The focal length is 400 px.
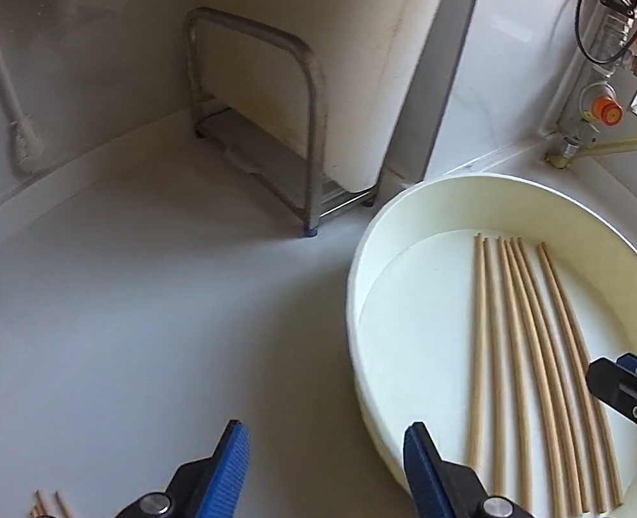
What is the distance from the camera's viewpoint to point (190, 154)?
42.6cm

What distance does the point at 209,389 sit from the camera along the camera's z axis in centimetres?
25.4

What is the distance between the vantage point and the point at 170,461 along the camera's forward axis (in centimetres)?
21.9

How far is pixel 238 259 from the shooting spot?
32.9cm

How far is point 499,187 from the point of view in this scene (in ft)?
0.998

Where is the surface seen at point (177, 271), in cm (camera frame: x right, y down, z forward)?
(-11.9, 0.8, 31.7)

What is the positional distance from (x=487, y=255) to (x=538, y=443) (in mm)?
160

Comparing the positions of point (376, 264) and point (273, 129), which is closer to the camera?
point (376, 264)

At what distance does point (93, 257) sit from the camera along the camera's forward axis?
0.325 metres

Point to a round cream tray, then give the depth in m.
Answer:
(392, 260), 0.302 m

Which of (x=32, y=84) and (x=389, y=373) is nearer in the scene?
(x=389, y=373)

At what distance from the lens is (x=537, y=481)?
195 millimetres

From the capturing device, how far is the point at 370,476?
222 mm

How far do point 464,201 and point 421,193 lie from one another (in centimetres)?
5.4

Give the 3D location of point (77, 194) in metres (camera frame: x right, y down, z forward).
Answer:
(-0.268, -0.083, 0.381)

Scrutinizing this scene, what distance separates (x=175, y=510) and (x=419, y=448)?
0.212 feet

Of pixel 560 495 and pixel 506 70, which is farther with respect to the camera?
pixel 506 70

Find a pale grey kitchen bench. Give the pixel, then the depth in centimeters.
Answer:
[148,299], 29.8 centimeters

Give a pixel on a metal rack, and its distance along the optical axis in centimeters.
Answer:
(263, 125), 33.5 centimeters

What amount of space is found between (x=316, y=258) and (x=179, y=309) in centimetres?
12.1
